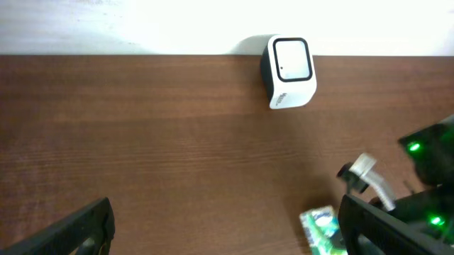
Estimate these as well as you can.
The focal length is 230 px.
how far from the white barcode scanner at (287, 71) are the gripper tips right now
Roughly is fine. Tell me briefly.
Roughly 39 cm.
